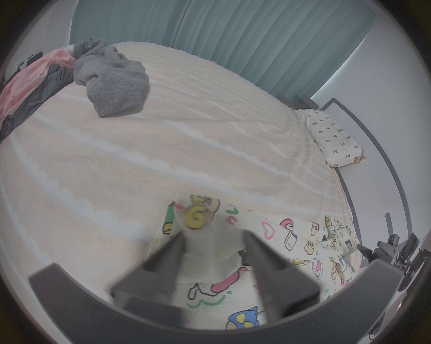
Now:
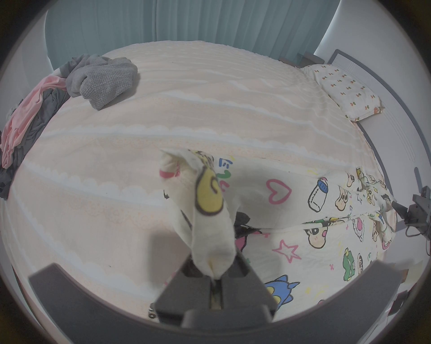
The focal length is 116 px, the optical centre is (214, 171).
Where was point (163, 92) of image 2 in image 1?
[170, 120]
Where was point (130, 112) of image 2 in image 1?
[134, 134]
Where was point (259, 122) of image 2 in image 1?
[249, 172]
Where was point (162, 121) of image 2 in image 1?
[165, 156]
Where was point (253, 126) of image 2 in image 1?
[244, 177]
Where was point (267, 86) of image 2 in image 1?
[263, 131]
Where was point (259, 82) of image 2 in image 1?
[256, 127]
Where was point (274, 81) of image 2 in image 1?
[269, 126]
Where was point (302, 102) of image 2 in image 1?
[289, 151]
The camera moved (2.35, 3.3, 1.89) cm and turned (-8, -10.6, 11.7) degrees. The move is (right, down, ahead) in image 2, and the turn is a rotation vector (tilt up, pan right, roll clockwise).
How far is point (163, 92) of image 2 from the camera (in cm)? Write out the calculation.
In image 1: (170, 120)
Lens distortion: too large to triangulate
Depth ~ 15.7 cm
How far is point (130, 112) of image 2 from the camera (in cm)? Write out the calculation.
In image 1: (134, 134)
Lens distortion: too large to triangulate
Depth ~ 13.0 cm
